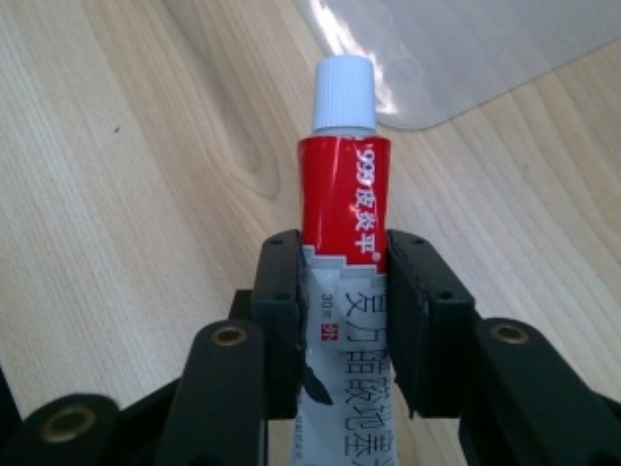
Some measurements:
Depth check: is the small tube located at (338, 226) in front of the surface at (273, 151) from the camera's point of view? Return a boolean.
True
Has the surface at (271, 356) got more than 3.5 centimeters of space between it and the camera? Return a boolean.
True
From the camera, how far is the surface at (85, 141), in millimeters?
173 millimeters from the camera.
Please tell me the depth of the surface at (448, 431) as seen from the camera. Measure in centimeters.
The depth is 16.4 centimeters.
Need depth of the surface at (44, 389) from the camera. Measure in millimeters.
Roughly 155 millimeters from the viewpoint.
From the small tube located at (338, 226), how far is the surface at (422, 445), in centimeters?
It's about 11.5 centimeters.
